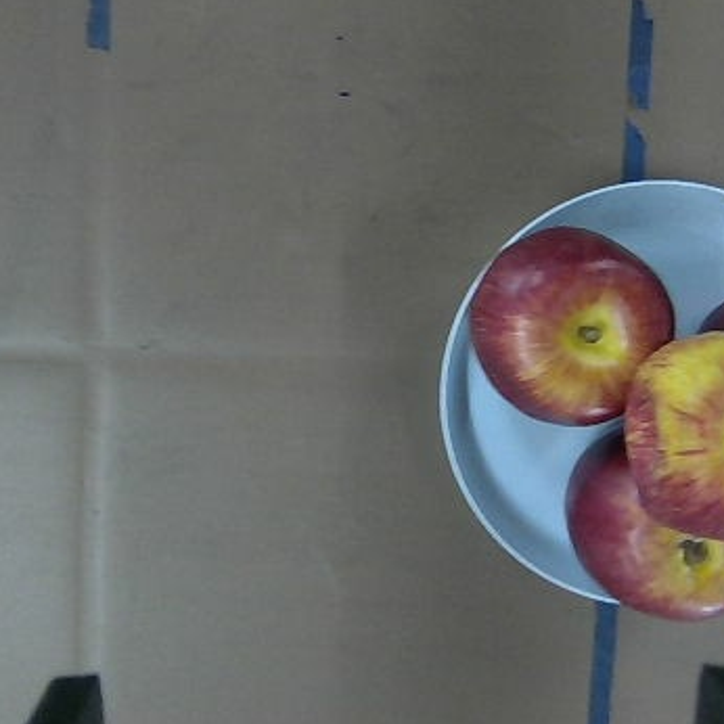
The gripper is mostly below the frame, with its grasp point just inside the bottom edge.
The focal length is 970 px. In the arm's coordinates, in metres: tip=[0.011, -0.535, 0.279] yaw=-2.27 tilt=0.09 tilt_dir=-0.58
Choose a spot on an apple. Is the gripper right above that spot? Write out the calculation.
Apple: pixel (572, 310)
Where the gripper would land: (361, 461)
Error right in the image: about 0.079 m
Error up in the image: about 0.066 m
Image right, in the arm's axes = (cos(yaw), sin(yaw)) = (cos(-2.27), sin(-2.27)) = (-0.644, -0.765)
Image up, in the arm's axes = (-sin(yaw), cos(yaw)) = (0.765, -0.644)
Move = error right * image right + error up * image up = 0.079 * (-0.644, -0.765) + 0.066 * (0.765, -0.644) = (0.000, -0.103) m
Goal = tip + move = (0.011, -0.535) + (0.000, -0.103) = (0.011, -0.638) m
Length of the move = sqrt(0.000^2 + (-0.103)^2) = 0.103 m
Lined up (within 0.02 m)? 0.103 >= 0.02, so no
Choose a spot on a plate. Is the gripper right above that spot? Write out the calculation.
Plate: pixel (706, 237)
Where the gripper would land: (361, 461)
Error right in the image: about 0.153 m
Error up in the image: about 0.098 m
Image right, in the arm's axes = (cos(yaw), sin(yaw)) = (cos(-2.27), sin(-2.27)) = (-0.644, -0.765)
Image up, in the arm's axes = (-sin(yaw), cos(yaw)) = (0.765, -0.644)
Move = error right * image right + error up * image up = 0.153 * (-0.644, -0.765) + 0.098 * (0.765, -0.644) = (-0.024, -0.180) m
Goal = tip + move = (0.011, -0.535) + (-0.024, -0.180) = (-0.013, -0.715) m
Length of the move = sqrt((-0.024)^2 + (-0.180)^2) = 0.182 m
Lined up (within 0.02 m)? 0.182 >= 0.02, so no
